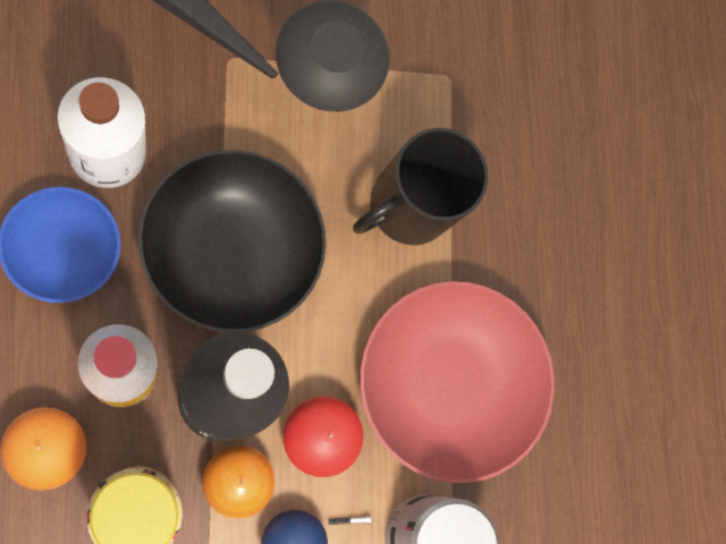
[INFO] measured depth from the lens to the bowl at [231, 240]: 96.8 centimetres
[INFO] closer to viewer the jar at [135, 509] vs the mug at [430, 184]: the jar
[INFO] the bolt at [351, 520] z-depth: 94.4 centimetres
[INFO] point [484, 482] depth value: 98.1 centimetres
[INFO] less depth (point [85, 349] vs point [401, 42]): point [85, 349]
